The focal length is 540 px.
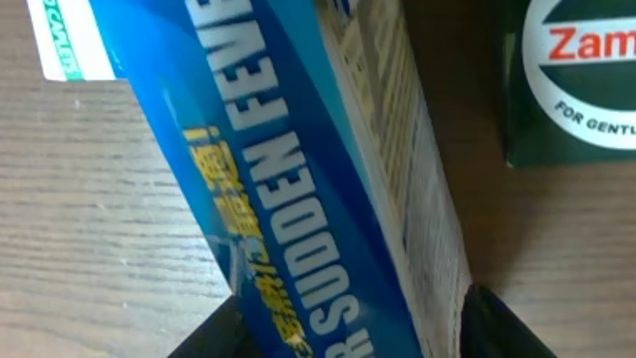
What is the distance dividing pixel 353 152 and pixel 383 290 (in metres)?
0.017

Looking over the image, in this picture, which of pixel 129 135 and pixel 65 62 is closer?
pixel 65 62

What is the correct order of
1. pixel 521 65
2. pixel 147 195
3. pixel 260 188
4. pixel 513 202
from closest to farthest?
pixel 260 188
pixel 521 65
pixel 513 202
pixel 147 195

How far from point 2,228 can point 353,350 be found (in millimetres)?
203

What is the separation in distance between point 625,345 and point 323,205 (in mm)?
177

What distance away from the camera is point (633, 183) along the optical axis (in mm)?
156

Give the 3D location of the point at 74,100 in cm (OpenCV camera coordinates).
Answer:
(-8.1, -2.7, 18.6)

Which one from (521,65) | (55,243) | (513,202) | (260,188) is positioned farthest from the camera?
(55,243)

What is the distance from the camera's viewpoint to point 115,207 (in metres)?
0.205

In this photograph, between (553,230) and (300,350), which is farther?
(553,230)

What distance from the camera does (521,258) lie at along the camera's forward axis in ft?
0.584

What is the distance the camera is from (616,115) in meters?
0.122

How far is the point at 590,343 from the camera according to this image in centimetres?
18.9

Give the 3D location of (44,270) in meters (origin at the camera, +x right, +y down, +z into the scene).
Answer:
(-0.109, 0.036, 0.229)

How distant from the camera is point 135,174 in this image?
0.195 metres

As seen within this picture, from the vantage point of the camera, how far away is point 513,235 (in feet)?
0.572

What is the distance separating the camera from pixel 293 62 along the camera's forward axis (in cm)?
5.0

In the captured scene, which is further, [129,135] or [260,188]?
[129,135]

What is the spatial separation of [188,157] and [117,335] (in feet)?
0.682

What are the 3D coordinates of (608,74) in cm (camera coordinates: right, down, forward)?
(6.7, -2.4, 11.8)

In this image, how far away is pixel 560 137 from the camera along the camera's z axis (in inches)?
5.06

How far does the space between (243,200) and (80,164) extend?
6.37 inches
